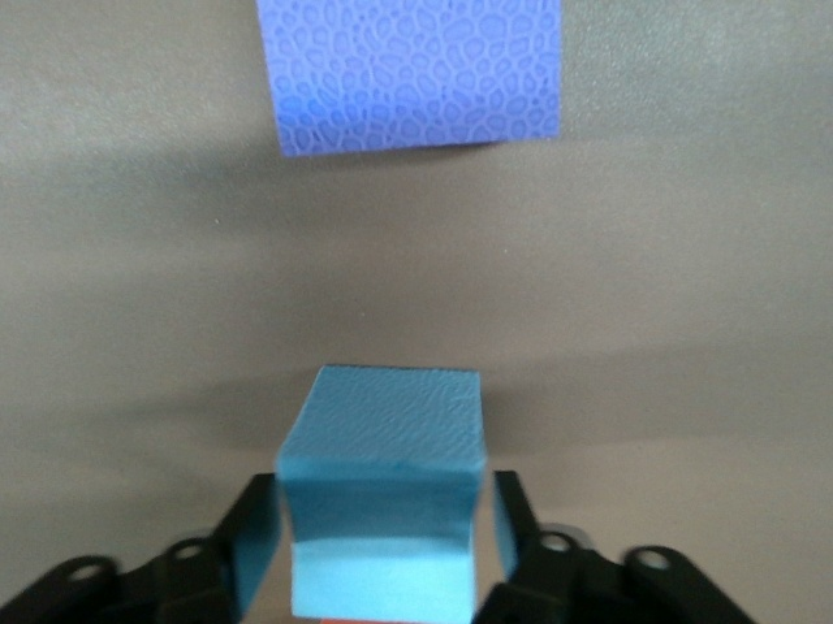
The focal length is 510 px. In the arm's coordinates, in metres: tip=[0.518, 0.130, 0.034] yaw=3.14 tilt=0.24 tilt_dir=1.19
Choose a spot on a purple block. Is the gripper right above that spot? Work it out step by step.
Purple block: pixel (410, 72)
Going straight down, the gripper lands at: (386, 497)
Gap right in the image: about 0.013 m
Gap up in the image: about 0.123 m
Image right, in the arm's axes = (cos(yaw), sin(yaw)) = (cos(3.14), sin(3.14)) = (-1.000, 0.002)
Image up, in the arm's axes = (-sin(yaw), cos(yaw)) = (-0.002, -1.000)
Move = gap right * image right + gap up * image up = 0.013 * (-1.000, 0.002) + 0.123 * (-0.002, -1.000) = (-0.013, -0.123) m
Target = tip + move = (0.518, 0.130) + (-0.013, -0.123) = (0.505, 0.007) m
Distance to move = sqrt((-0.013)^2 + (-0.123)^2) = 0.124 m
Lined up (within 0.02 m)? 0.124 >= 0.02, so no
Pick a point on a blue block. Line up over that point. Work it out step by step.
Blue block: pixel (379, 502)
Going straight down, the gripper lands at: (386, 497)
Gap right in the image: about 0.002 m
Gap up in the image: about 0.017 m
Image right, in the arm's axes = (cos(yaw), sin(yaw)) = (cos(3.14), sin(3.14)) = (-1.000, 0.002)
Image up, in the arm's axes = (-sin(yaw), cos(yaw)) = (-0.002, -1.000)
Move = gap right * image right + gap up * image up = 0.002 * (-1.000, 0.002) + 0.017 * (-0.002, -1.000) = (-0.002, -0.017) m
Target = tip + move = (0.518, 0.130) + (-0.002, -0.017) = (0.516, 0.113) m
Distance to move = sqrt((-0.002)^2 + (-0.017)^2) = 0.017 m
Lined up before moving (within 0.02 m)? 0.017 < 0.02, so yes
